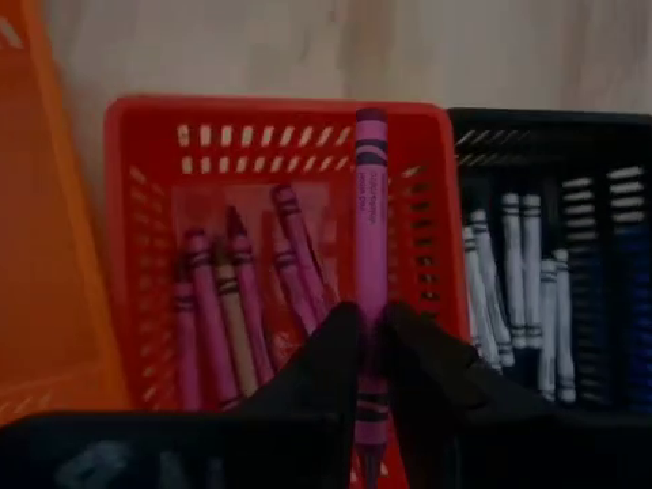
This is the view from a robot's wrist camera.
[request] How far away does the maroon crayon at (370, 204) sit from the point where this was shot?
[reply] 0.101 metres
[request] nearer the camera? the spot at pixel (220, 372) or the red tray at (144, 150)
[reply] the red tray at (144, 150)
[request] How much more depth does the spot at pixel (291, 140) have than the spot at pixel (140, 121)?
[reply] 0.028 metres
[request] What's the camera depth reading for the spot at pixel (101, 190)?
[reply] 0.179 metres
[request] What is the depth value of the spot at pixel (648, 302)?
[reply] 0.197 metres
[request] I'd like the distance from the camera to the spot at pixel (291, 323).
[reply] 0.194 metres
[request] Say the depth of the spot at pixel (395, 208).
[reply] 0.191 metres
